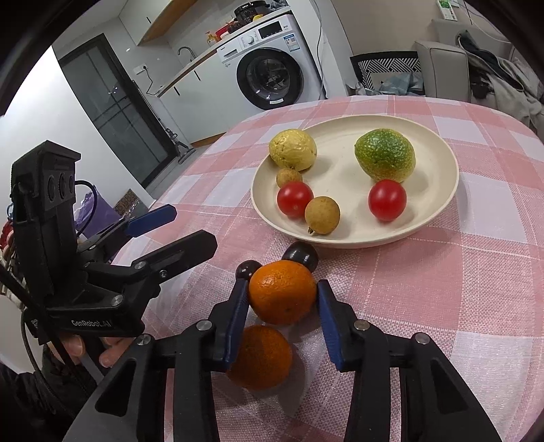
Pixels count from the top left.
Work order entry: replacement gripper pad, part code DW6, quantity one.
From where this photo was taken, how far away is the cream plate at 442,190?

around 12.4 cm

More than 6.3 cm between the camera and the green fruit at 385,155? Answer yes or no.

yes

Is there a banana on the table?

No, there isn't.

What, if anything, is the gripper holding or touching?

It has a round orange fruit between its fingers.

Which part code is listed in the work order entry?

DW6

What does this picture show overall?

A black gripper reaches toward fruit on a table with a checked cloth, with a pale plate of more fruit behind and a washing machine in the background.

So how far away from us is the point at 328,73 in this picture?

around 92.9 cm

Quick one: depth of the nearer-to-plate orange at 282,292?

around 10.4 cm

